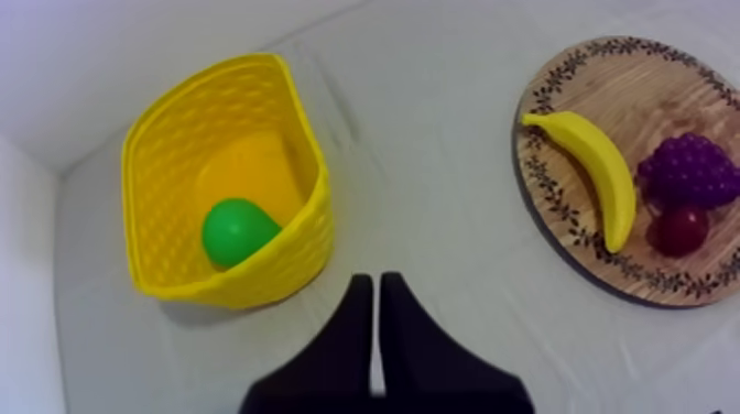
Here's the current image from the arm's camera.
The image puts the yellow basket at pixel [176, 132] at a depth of 41.3 cm.
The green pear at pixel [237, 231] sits 37.1 cm from the camera.
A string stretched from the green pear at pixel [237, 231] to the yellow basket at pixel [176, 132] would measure 13.9 cm.
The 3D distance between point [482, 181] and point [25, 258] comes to 60.9 cm.
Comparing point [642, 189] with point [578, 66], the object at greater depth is point [578, 66].
